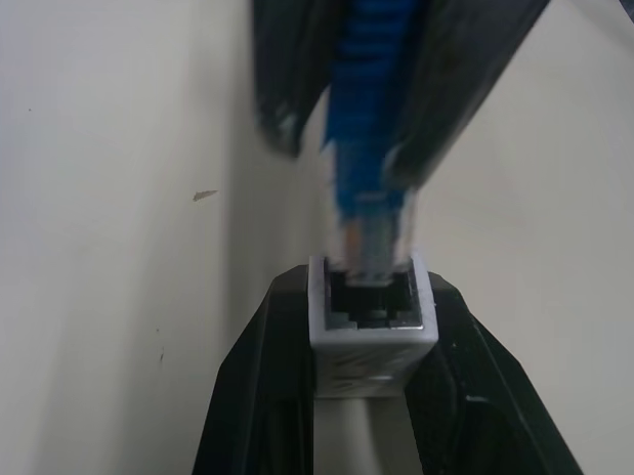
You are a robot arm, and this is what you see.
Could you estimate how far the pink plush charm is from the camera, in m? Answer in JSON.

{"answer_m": null}

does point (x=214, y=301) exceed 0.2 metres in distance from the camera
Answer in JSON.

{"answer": false}

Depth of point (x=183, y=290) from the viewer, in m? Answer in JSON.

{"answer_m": 0.103}

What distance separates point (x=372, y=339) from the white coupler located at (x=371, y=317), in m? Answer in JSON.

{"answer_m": 0.004}

